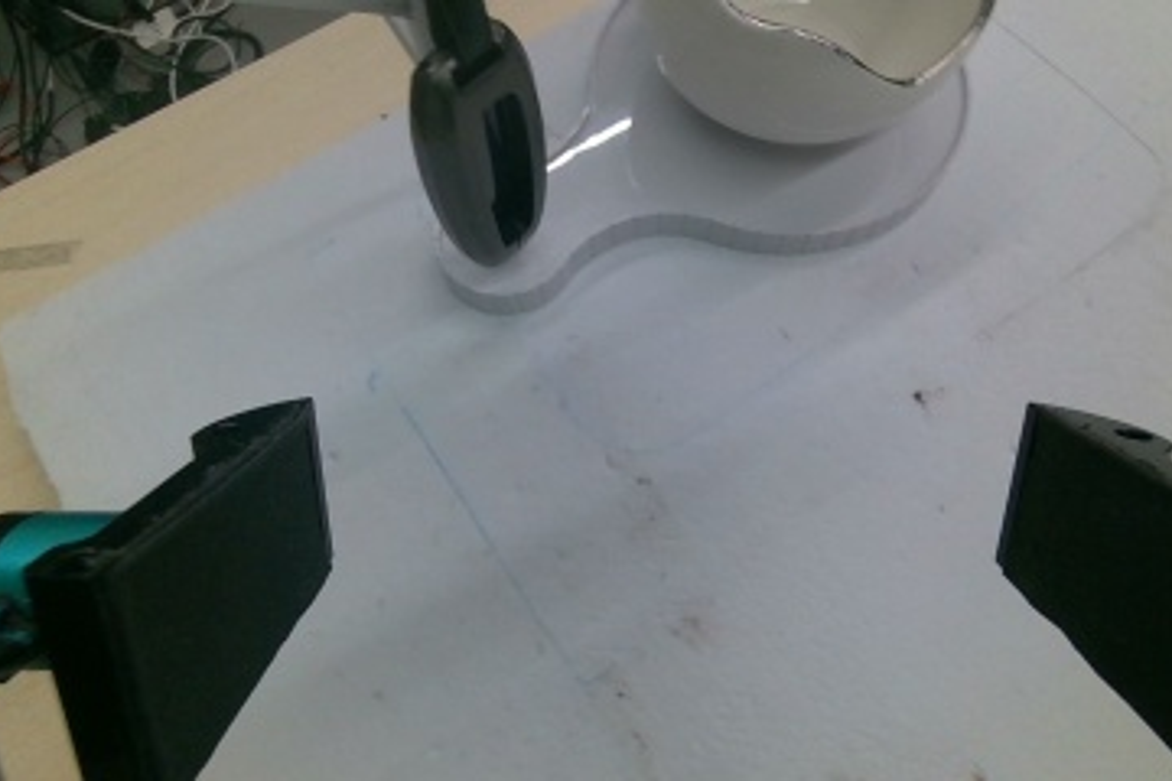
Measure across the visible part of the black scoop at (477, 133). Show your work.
Real size ≈ 4.3 cm
Opposite edges: (411, 133), (542, 133)
Size in the image = 542 - 411 = 131 px
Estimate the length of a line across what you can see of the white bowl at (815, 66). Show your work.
Real size ≈ 10.0 cm
Opposite edges: (662, 73), (942, 73)
Size in the image = 942 - 662 = 280 px
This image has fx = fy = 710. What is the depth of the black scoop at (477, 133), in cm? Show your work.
Depth = focal length · real size / size in the image = 710 · 4.3 / 131 = 23.3 cm
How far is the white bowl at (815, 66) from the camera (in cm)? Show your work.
Depth = focal length · real size / size in the image = 710 · 10.0 / 280 = 25.4 cm
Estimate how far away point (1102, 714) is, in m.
0.237
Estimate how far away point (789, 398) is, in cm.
27.8
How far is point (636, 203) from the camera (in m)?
0.293
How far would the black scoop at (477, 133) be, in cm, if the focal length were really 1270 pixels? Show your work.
Depth = focal length · real size / size in the image = 1270 · 4.3 / 131 = 41.7 cm
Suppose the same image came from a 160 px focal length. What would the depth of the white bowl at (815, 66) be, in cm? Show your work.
Depth = focal length · real size / size in the image = 160 · 10.0 / 280 = 5.7 cm
